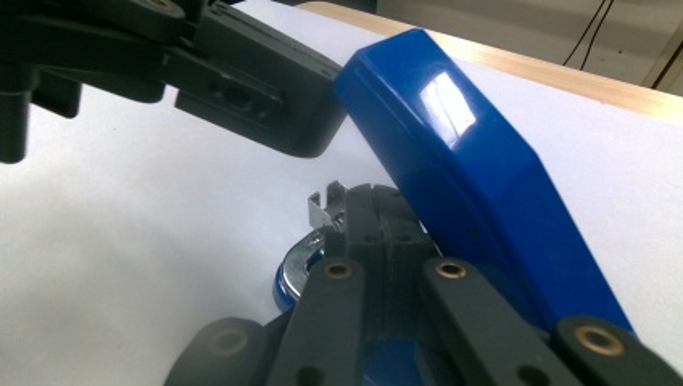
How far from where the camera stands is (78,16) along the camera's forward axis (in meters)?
0.064

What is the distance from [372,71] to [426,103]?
14 millimetres

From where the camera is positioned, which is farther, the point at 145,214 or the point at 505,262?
the point at 145,214

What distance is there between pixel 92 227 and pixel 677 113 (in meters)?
0.403

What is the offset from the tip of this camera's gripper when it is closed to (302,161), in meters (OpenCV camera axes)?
(-0.031, -0.024, 0.089)

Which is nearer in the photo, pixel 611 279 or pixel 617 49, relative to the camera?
pixel 611 279

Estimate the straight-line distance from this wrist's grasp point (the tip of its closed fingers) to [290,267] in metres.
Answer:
0.040

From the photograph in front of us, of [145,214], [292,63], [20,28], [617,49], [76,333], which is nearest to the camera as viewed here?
[20,28]

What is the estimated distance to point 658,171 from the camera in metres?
0.192

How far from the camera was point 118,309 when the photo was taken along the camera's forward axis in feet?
0.446

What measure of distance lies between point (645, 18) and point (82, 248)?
140.6 centimetres

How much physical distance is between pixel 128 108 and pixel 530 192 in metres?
0.268

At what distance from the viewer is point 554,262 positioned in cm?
6.7

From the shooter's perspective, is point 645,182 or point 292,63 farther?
point 645,182

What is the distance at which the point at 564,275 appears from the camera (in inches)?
2.67

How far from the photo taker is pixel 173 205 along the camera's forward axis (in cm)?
17.7

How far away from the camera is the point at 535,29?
1.161 m

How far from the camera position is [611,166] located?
7.69 inches

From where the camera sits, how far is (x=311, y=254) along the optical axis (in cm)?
13.3

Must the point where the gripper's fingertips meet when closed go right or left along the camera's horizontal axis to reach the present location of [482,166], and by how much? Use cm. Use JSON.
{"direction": "right", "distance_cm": 1.8}

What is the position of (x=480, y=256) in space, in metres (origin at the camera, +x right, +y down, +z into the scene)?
(0.027, 0.012, 0.066)

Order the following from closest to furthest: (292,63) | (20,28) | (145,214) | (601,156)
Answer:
(20,28) < (292,63) < (145,214) < (601,156)

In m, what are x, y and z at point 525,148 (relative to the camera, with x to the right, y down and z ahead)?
(0.038, -0.009, 0.072)

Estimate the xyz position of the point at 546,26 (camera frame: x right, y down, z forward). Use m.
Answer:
(0.676, -0.546, 1.140)

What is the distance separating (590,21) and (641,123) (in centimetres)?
112.5

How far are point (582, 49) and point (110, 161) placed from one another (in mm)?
1354

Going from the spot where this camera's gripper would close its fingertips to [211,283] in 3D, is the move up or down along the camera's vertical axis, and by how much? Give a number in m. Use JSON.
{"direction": "down", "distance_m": 0.031}
